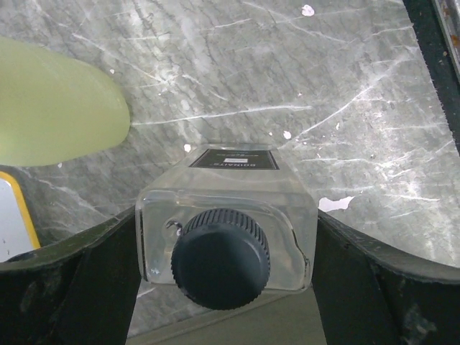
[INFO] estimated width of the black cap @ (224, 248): 3.4 centimetres.
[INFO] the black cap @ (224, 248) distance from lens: 9.4 centimetres.
